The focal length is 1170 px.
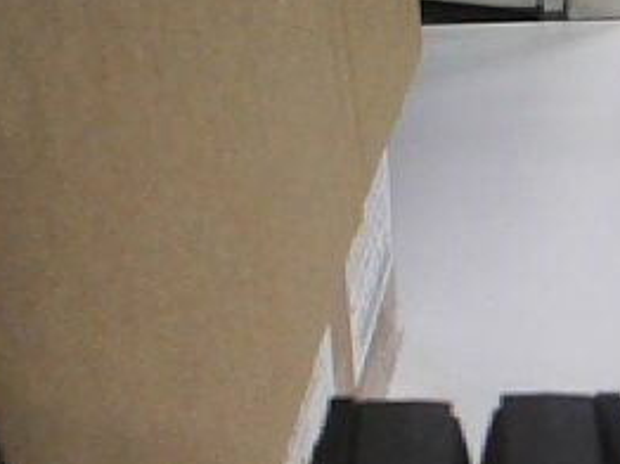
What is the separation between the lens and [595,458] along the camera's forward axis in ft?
0.315

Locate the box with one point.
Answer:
[86, 102]

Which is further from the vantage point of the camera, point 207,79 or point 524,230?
point 524,230

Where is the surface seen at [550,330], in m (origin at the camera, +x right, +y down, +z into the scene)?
(0.087, 0.036, 0.429)

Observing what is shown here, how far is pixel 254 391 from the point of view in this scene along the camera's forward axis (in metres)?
0.206

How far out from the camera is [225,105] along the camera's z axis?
187mm

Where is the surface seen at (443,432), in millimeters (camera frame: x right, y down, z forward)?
(11, 17, 101)

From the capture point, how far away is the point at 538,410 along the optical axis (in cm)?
10.3

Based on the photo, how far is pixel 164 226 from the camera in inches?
6.39

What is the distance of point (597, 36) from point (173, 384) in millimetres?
529

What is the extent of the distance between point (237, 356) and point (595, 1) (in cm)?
52.7

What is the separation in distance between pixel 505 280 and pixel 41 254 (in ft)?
1.133

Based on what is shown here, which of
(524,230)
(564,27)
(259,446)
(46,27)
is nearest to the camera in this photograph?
(46,27)

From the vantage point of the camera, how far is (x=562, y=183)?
514 millimetres

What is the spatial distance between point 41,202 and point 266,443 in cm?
9.7

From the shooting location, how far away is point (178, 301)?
0.555ft

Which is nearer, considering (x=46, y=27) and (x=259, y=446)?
(x=46, y=27)

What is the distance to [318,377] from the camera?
258 mm
